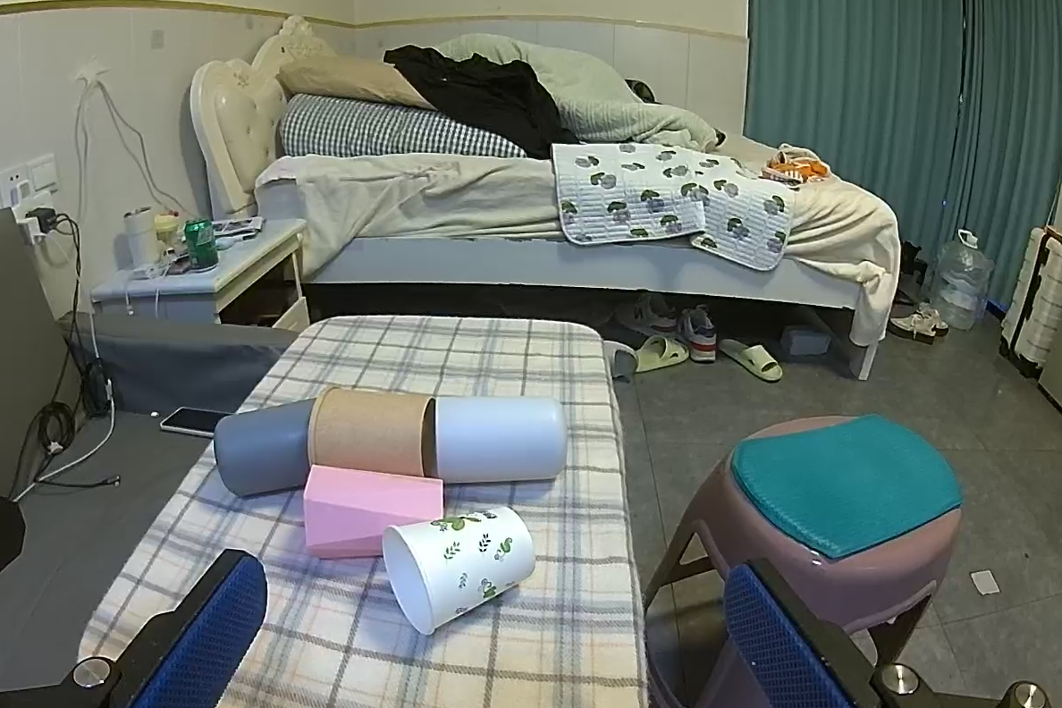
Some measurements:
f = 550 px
1. Someone sees this photo reflected in a mirror. Which half, right or left, should they look at to find the brown paper cup?
right
2. Suppose the pink block located at [351, 509] exactly fills one box and the teal cushion located at [843, 489] exactly fills another. Which box holds the pink block located at [351, 509], the smaller box or the bigger box?
the smaller box
3. Where would the brown paper cup land, top or bottom, once the image is given a quarter-turn clockwise?
top
4. If a marble started at the teal cushion located at [843, 489] and rolled straight toward the right edge of the photo, would it cross the photo's centre line?
no
5. What sign is the teal cushion located at [843, 489]'s horizontal offset from centre if leftward counts as positive, positive or negative?
negative
